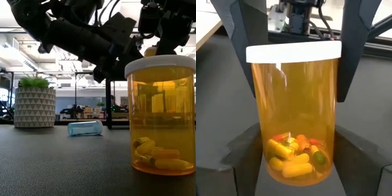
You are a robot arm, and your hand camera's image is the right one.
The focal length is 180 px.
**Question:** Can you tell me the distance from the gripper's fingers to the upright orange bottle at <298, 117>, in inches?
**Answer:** It's 1.3 inches.

